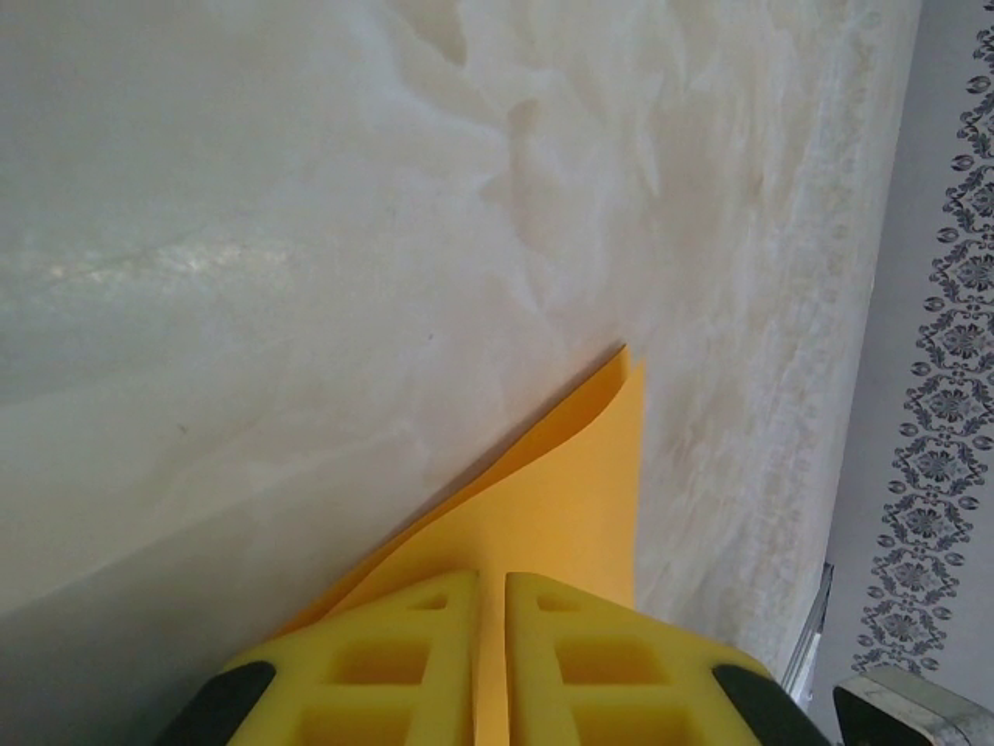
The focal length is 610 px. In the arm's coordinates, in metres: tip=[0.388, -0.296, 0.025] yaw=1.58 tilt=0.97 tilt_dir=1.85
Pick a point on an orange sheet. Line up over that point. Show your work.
Orange sheet: at (550, 512)
Going straight down, the gripper lands at: (446, 582)
Gap right in the picture ≈ 0.025 m
Gap up in the picture ≈ 0.004 m
Picture right, in the arm's axes = (cos(yaw), sin(yaw)) = (cos(1.58), sin(1.58)) = (-0.009, 1.000)
Picture up, in the arm's axes = (-sin(yaw), cos(yaw)) = (-1.000, -0.009)
Move = gap right × picture right + gap up × picture up = 0.025 × (-0.009, 1.000) + 0.004 × (-1.000, -0.009) = (-0.004, 0.025) m
Target = tip + move = (0.388, -0.296) + (-0.004, 0.025) = (0.384, -0.271) m
Distance to move = √((-0.004)² + 0.025²) = 0.025 m
Lined up already (within 0.02 m)? 0.025 ≥ 0.02, so no
